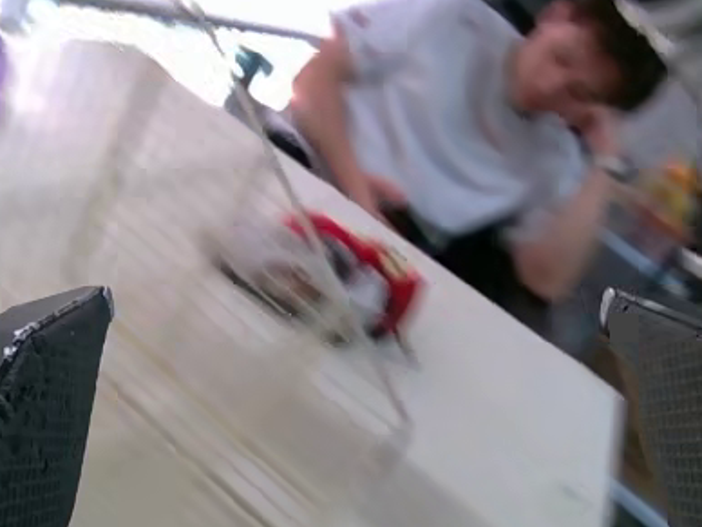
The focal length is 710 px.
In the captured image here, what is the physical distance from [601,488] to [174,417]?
40.2cm

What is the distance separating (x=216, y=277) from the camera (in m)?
0.571

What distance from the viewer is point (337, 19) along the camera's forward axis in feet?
3.459

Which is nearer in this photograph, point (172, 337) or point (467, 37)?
point (172, 337)

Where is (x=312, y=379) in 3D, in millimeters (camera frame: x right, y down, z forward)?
(-29, 86, 533)

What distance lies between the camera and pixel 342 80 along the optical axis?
106.1 cm

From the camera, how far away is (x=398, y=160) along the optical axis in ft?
3.516

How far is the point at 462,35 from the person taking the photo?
3.470ft

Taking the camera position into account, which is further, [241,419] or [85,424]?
[241,419]

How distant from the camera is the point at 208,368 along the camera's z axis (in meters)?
0.478

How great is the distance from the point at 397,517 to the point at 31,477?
424mm

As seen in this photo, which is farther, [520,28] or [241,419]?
[520,28]

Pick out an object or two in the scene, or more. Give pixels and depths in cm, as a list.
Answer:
- white shirt (473, 129): 108.8 cm

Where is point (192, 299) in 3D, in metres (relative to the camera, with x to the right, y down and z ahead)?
(-0.119, 0.027, 0.531)

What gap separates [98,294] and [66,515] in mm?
28

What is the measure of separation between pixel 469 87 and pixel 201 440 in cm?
79.3

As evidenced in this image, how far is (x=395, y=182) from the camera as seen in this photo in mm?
1068

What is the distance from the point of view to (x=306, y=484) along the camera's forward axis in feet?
1.457
